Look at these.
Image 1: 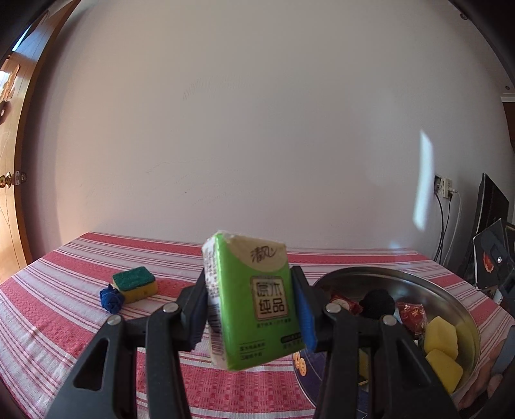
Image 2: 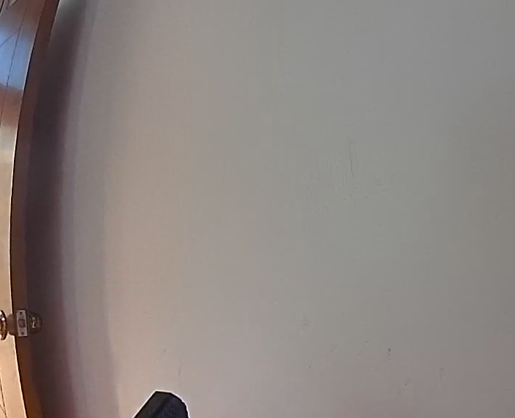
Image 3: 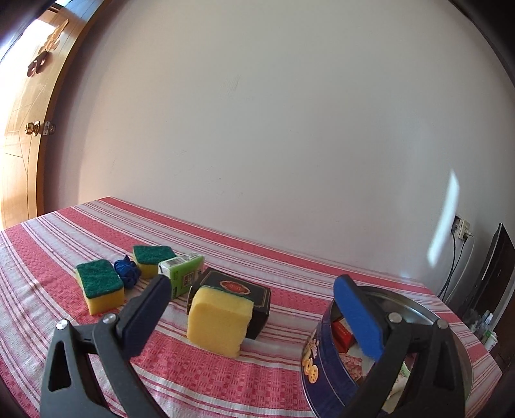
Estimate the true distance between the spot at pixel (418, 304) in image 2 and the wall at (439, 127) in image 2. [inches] The actual distance between the spot at pixel (418, 304) in image 2 and the wall at (439, 127) in image 2 is close to 8.8in.
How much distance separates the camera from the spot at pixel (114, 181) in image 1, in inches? The range from the camera to the spot at pixel (114, 181) in image 1 is 20.3in.
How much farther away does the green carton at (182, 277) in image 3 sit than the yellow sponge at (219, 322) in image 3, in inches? The green carton at (182, 277) in image 3 sits deeper in the scene than the yellow sponge at (219, 322) in image 3, by 3.0in.
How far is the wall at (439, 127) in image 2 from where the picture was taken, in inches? The depth of the wall at (439, 127) in image 2 is 20.6in.
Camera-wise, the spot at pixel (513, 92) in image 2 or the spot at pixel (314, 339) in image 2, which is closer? Of the spot at pixel (513, 92) in image 2 and the spot at pixel (314, 339) in image 2, the camera is closer to the spot at pixel (513, 92) in image 2.
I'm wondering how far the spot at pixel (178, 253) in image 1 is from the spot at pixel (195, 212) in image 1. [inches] Taking depth into account, the spot at pixel (195, 212) in image 1 and the spot at pixel (178, 253) in image 1 are 5.1in apart.
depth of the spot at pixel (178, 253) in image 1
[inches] The camera is separated from the spot at pixel (178, 253) in image 1 by 19.5in.
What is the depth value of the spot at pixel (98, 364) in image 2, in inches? Seen from the camera, the spot at pixel (98, 364) in image 2 lies at a depth of 34.0in.
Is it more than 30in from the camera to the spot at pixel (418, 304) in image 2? no
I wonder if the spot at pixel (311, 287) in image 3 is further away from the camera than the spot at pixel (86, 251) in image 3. yes
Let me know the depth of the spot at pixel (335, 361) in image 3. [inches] The spot at pixel (335, 361) in image 3 lies at roughly 4.9in from the camera.
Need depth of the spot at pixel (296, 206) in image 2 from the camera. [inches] The spot at pixel (296, 206) in image 2 appears at a camera distance of 24.6in.
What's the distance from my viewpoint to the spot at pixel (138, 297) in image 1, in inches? The range from the camera to the spot at pixel (138, 297) in image 1 is 10.8in.
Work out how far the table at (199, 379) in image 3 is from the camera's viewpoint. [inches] The image puts the table at (199, 379) in image 3 at a depth of 5.3in.
